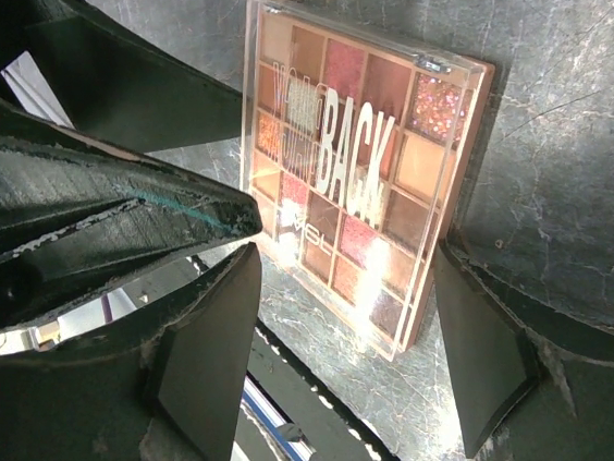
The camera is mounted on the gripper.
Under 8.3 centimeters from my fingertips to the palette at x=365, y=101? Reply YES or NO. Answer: YES
